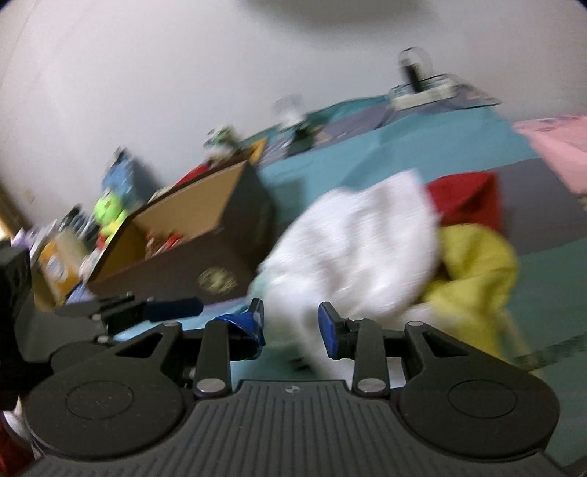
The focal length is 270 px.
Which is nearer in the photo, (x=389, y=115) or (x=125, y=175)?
(x=389, y=115)

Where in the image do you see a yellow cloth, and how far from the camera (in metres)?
(477, 272), 0.168 metres

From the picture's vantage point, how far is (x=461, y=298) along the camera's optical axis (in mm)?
158

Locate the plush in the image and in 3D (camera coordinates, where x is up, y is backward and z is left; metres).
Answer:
[359,249], at (-0.007, -0.190, -0.046)

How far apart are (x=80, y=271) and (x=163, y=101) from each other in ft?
2.071

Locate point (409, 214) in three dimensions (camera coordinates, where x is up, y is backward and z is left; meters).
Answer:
(0.019, -0.196, -0.088)

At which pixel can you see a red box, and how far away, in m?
(465, 198), 0.191 m

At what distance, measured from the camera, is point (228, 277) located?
1.014 feet

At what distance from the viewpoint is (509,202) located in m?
0.255

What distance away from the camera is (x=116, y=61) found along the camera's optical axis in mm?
608

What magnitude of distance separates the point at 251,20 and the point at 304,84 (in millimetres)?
233

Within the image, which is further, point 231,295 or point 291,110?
point 291,110

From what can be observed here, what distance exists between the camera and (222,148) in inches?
29.21

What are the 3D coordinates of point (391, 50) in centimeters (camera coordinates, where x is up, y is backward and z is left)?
(47.8, -53.7, -24.3)

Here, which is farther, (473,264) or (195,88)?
(195,88)

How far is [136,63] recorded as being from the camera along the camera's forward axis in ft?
2.036

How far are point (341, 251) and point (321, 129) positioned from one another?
0.559 meters

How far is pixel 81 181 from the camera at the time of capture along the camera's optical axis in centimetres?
98.5

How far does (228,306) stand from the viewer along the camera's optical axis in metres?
0.335

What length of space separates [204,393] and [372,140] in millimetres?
512
